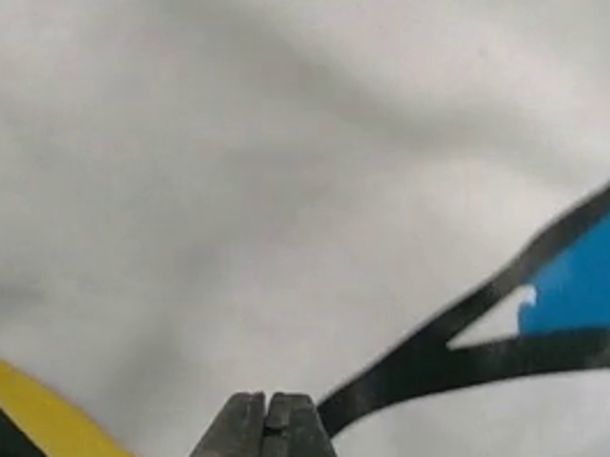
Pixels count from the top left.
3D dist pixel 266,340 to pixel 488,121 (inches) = 2.2
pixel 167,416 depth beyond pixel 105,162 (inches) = 1.2
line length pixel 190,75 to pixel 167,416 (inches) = 2.8
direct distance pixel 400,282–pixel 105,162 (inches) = 2.2
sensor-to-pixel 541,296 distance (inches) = 7.0
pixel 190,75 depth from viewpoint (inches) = 6.2
